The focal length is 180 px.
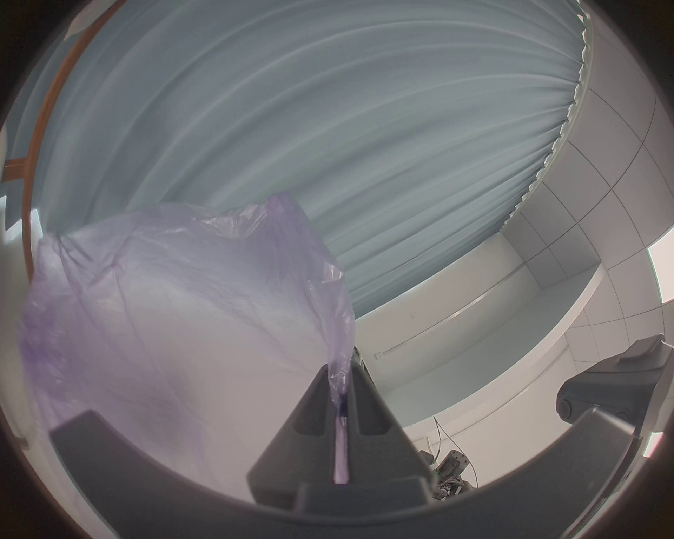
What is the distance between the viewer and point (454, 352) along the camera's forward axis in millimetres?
1909

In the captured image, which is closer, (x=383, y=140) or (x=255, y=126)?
(x=255, y=126)

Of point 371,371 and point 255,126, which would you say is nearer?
point 255,126

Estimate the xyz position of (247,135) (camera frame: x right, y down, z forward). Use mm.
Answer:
(-197, -298, 320)

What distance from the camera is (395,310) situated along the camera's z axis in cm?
217.8

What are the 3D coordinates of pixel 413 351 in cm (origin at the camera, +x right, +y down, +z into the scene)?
(94.1, 99.9, 203.1)

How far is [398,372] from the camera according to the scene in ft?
6.594

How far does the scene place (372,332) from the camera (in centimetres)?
219.1

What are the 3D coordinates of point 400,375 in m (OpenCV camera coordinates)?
(0.788, 1.308, 1.991)

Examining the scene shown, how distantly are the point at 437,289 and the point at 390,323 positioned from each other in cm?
74.1

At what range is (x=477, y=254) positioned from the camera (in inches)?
79.97

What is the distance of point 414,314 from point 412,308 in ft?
0.288

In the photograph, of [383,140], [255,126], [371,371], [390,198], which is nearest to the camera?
[255,126]

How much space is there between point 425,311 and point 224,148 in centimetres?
237.5

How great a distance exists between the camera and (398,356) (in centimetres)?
206.1

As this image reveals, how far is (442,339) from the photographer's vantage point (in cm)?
197.6

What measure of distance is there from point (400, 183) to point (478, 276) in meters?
2.119

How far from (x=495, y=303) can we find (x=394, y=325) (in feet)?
4.659

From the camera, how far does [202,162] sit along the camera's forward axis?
1.107ft

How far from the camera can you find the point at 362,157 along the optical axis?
1.718 ft

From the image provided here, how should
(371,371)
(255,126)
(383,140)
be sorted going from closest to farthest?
(255,126) → (383,140) → (371,371)

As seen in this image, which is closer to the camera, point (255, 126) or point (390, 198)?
point (255, 126)

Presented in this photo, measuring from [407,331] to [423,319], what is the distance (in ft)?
0.835
